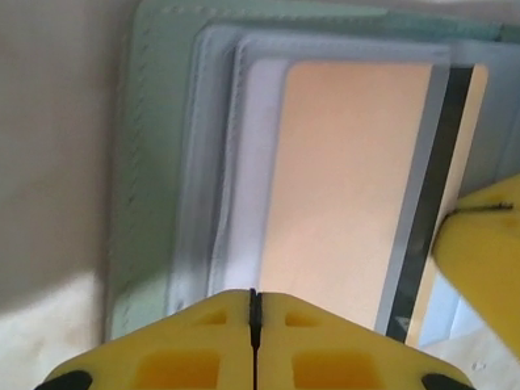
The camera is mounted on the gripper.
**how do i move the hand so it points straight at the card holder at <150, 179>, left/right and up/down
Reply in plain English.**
Shift 19 millimeters to the left and 24 millimeters up.

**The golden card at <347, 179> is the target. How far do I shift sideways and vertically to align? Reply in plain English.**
That's 20 millimeters to the right and 12 millimeters up.

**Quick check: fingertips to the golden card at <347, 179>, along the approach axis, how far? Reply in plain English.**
That'd be 29 millimeters.

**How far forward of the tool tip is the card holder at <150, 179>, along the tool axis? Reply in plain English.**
9 millimeters or so.

